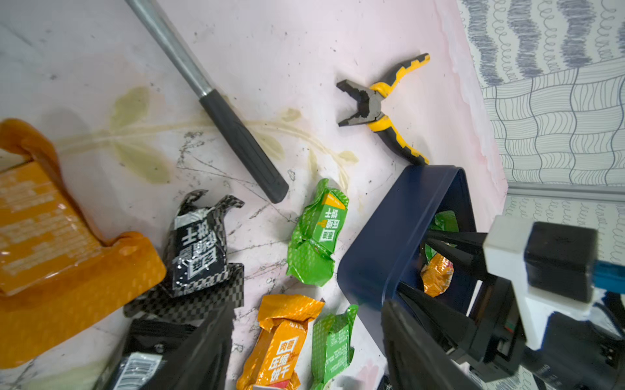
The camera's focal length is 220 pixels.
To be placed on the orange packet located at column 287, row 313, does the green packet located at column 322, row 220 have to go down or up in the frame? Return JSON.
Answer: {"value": "down"}
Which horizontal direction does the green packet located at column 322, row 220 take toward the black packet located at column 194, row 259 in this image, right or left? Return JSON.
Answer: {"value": "left"}
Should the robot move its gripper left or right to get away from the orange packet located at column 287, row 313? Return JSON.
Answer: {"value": "right"}
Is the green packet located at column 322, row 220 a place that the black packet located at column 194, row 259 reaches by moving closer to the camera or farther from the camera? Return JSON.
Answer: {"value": "farther"}
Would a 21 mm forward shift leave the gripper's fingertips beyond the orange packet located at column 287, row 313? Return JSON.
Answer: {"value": false}
